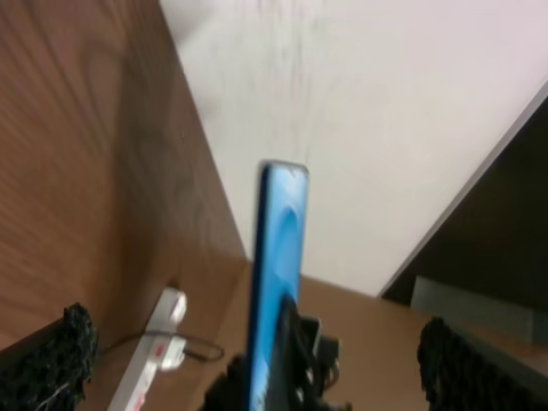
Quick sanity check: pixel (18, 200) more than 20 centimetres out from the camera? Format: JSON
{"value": true}
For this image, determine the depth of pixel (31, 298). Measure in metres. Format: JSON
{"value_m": 0.304}
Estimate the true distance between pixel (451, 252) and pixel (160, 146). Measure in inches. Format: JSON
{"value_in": 27.9}
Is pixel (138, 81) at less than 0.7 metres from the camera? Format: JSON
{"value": true}
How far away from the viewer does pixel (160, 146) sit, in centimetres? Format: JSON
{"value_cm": 43.8}
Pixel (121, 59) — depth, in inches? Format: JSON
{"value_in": 13.0}
